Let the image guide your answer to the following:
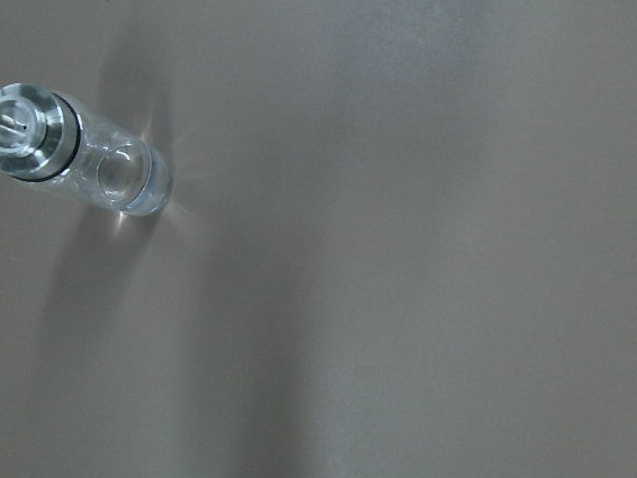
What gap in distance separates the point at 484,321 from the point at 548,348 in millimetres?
54

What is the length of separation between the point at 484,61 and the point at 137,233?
323 mm

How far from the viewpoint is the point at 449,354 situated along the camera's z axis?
424 mm

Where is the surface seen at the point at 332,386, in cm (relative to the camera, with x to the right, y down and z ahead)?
(1.1, 12.1, 42.6)

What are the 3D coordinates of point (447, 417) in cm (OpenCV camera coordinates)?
(10.4, 14.4, 42.2)

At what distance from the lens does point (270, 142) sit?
43.6cm

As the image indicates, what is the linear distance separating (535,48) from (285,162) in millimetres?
225

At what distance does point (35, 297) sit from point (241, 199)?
0.196m

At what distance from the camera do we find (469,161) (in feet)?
1.409

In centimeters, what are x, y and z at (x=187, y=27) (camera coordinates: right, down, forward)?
(-11.2, -18.1, 44.3)

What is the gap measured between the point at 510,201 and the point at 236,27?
0.271m

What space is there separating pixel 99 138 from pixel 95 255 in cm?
15.9

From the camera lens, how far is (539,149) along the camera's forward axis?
0.428 meters

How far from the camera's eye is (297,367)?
428mm

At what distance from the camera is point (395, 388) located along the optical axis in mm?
424

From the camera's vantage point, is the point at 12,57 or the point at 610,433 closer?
the point at 610,433

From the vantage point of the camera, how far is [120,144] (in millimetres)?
343

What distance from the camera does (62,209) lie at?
1.446ft

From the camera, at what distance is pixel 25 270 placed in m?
0.440
